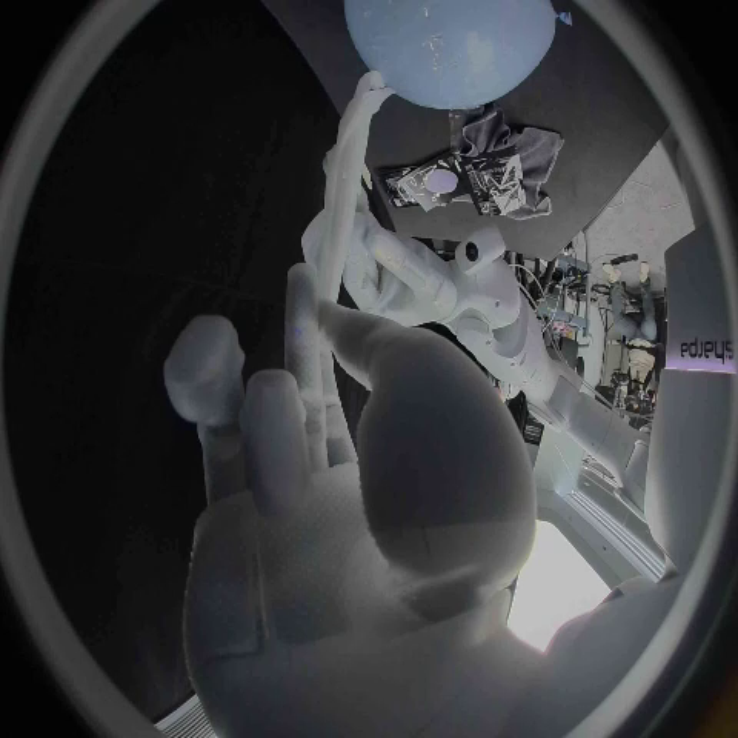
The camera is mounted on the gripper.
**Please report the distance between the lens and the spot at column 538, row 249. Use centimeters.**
About 50.3 centimeters.

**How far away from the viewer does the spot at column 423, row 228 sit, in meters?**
0.655 meters from the camera.

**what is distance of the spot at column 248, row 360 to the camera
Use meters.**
Estimated at 0.567 meters.

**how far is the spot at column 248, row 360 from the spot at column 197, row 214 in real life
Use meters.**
It's about 0.355 meters.

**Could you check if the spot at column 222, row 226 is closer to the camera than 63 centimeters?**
Yes.

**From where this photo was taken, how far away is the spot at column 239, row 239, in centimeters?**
Roughly 45.6 centimeters from the viewpoint.

